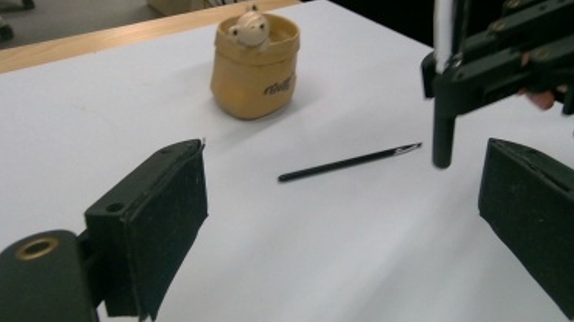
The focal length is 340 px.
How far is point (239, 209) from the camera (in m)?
0.248
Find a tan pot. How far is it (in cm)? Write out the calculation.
Position in the image: (254, 75)
Edges: (214, 62), (294, 70)
Size in the image = √((294 − 214)² + (70 − 62)²) = 80 px
Physical size ≈ 7.4 cm
Depth = focal length × physical size / size in the image = 340 × 7.4 / 80 = 31.4 cm
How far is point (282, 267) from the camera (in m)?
0.218
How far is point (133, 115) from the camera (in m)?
0.310
